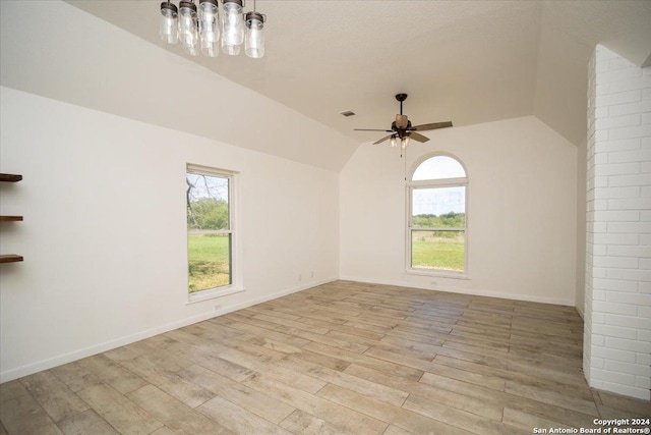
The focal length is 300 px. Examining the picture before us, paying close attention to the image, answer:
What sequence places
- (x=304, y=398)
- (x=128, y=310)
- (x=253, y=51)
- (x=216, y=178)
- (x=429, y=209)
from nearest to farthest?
(x=253, y=51) → (x=304, y=398) → (x=128, y=310) → (x=216, y=178) → (x=429, y=209)

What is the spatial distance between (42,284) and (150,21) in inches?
98.3

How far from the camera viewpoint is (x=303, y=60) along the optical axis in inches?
123

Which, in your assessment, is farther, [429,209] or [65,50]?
[429,209]

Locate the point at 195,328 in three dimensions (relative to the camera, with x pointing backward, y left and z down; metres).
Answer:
(-3.77, 1.63, 1.40)

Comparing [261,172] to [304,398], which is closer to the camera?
[304,398]

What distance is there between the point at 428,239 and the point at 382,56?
12.8 ft

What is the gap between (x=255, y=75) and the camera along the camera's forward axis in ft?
11.3

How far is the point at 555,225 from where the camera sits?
478cm

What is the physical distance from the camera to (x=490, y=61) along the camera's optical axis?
318 cm

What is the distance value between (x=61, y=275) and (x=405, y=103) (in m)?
4.52

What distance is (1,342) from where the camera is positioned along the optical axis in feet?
8.16

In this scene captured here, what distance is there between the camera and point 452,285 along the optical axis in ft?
18.3

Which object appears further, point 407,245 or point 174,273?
point 407,245

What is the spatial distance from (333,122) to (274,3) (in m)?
2.92

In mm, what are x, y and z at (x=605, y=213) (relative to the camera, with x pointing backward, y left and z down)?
(-2355, -2205, -32)

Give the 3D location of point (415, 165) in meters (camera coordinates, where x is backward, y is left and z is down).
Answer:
(-6.04, -1.82, -1.05)

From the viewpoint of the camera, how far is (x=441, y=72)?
344cm

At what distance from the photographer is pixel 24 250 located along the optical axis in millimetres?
2629

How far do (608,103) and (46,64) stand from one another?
461 centimetres

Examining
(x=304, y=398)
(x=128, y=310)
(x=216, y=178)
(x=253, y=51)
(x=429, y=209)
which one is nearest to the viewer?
(x=253, y=51)

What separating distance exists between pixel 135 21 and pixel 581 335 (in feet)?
17.9

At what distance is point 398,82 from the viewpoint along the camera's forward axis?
3.64 m
